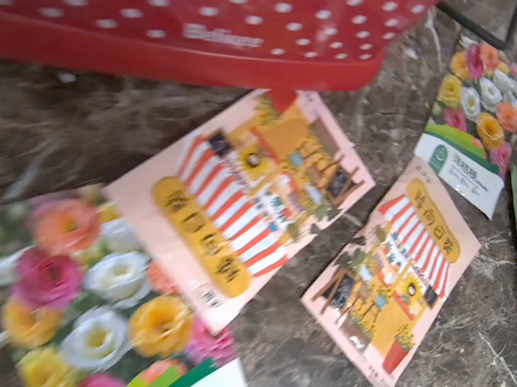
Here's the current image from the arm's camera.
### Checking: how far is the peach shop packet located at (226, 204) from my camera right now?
23.2 centimeters or so.

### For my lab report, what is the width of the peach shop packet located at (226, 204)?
11.0 centimeters, roughly.

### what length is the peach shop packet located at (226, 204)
It's about 17.2 centimeters long.

